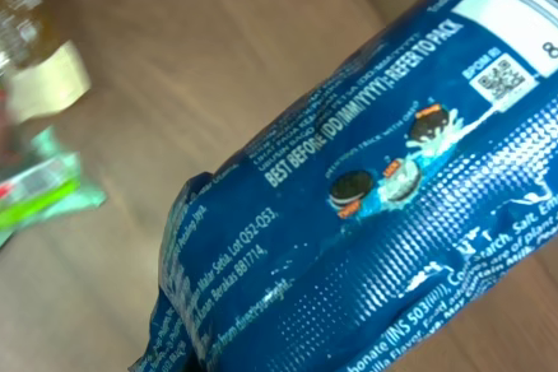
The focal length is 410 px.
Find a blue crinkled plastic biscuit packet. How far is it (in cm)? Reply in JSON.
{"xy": [384, 217], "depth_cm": 6.5}
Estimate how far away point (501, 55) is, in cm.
6.4
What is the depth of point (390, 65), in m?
0.070
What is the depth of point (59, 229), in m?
0.388
